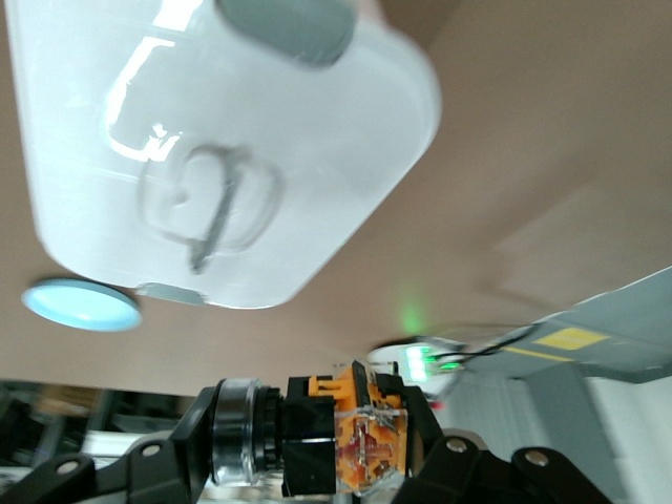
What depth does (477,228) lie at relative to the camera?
0.599m

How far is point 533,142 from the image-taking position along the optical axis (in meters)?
0.465

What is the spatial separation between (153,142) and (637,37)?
1.382 ft

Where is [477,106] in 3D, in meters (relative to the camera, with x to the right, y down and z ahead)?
(0.145, -0.154, 0.423)

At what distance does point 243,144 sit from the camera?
10.40 inches

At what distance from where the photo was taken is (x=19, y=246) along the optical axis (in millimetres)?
610

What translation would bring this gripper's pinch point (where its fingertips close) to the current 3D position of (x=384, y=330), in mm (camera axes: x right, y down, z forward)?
(115, 112, 747)

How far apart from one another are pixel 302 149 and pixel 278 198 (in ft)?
0.177

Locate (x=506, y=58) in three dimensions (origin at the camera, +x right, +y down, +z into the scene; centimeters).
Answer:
(15.8, -18.4, 37.9)

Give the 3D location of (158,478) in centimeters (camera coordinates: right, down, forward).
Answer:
(-4.3, 5.4, 9.6)

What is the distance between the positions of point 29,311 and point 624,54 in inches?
40.04

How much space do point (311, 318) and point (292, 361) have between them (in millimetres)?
277

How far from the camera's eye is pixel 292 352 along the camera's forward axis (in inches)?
39.92

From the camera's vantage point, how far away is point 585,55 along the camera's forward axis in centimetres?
37.7

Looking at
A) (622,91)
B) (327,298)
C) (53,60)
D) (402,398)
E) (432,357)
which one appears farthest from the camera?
(432,357)

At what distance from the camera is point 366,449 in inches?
5.19

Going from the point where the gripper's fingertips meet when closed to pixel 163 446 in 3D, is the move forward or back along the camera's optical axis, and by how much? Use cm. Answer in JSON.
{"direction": "back", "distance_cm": 5.1}

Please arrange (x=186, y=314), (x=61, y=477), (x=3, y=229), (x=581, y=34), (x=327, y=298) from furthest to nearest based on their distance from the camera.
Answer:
(x=186, y=314) → (x=327, y=298) → (x=3, y=229) → (x=581, y=34) → (x=61, y=477)

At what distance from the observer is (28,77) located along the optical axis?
218 mm

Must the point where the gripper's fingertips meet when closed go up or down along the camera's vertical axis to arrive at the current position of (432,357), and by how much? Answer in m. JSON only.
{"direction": "down", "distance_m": 0.182}

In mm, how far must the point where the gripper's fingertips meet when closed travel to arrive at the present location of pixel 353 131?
167

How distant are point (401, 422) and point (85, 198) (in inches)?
11.17

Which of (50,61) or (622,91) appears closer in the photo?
(50,61)

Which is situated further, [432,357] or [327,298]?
[432,357]

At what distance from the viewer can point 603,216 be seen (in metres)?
0.584

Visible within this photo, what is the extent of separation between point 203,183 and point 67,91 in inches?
3.73

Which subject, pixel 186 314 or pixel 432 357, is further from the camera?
pixel 432 357
